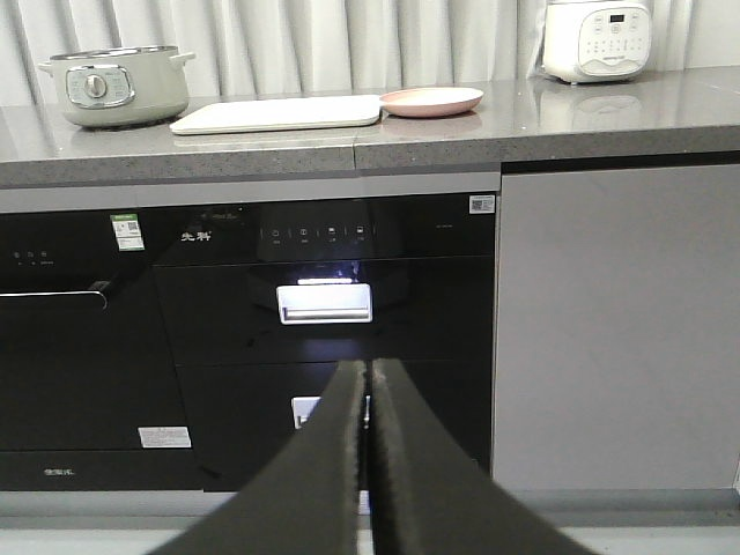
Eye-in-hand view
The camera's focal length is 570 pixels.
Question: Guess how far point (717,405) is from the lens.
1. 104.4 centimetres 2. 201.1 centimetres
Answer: 1. 104.4 centimetres

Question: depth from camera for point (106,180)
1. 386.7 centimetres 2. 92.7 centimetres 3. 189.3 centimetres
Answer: 2. 92.7 centimetres

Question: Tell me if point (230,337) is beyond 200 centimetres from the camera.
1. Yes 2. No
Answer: 2. No

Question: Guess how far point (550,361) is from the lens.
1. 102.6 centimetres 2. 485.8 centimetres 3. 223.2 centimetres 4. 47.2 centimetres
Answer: 1. 102.6 centimetres

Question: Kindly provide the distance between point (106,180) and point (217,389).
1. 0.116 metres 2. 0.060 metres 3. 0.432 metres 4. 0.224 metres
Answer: 3. 0.432 metres

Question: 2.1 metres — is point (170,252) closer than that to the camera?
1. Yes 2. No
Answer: 1. Yes

